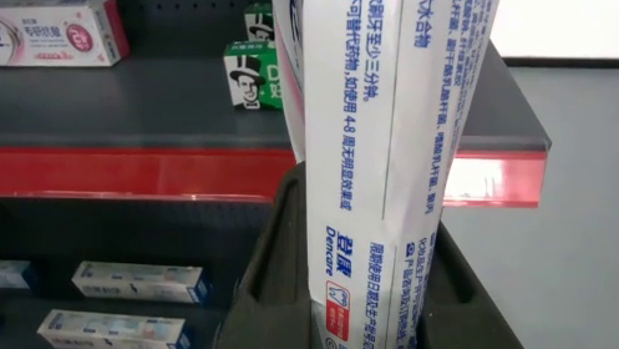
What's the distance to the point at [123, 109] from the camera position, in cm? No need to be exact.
37cm
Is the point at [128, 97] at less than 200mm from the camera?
No
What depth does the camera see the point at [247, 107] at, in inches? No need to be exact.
14in
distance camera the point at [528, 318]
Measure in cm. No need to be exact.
110cm
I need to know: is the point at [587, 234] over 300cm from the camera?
No
